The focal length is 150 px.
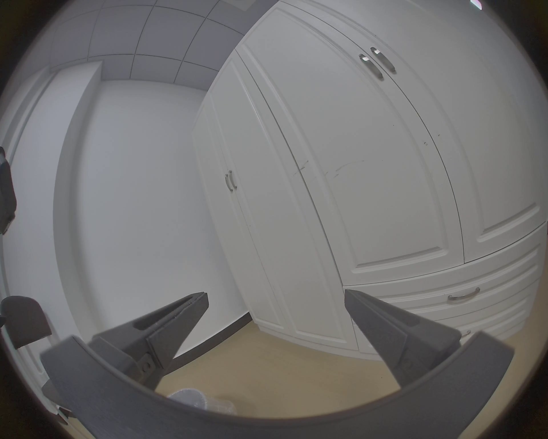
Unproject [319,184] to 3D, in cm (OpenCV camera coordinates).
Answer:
(14.8, -11.7, 46.4)

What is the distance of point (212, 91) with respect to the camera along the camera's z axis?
29.85 inches

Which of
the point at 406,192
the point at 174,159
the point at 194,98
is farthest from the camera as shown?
the point at 194,98

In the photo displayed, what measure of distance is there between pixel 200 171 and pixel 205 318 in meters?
1.140

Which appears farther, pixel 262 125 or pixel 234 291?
pixel 234 291

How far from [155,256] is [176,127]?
127.7 centimetres

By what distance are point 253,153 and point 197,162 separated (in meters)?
0.700

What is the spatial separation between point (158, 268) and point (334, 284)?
1109 mm

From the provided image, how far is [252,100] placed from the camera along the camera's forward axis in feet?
1.853

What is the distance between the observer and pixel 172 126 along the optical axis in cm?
116.8

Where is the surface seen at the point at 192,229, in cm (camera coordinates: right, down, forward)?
(-66.6, 7.8, 110.6)

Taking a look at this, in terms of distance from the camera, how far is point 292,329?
0.724 meters

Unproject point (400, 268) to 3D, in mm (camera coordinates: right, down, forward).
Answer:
(365, 139, 333)

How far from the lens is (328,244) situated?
1.607 ft

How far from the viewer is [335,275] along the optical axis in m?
0.490

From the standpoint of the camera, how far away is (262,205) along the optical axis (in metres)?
0.664

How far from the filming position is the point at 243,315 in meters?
1.161

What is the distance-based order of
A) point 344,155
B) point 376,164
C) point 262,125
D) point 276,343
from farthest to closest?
point 276,343 → point 262,125 → point 344,155 → point 376,164

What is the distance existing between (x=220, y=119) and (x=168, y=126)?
35.99 inches

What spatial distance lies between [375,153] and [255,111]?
523 mm

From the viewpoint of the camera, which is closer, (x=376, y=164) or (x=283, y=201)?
(x=376, y=164)

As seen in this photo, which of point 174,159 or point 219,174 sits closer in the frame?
point 219,174

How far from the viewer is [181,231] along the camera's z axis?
1045 mm
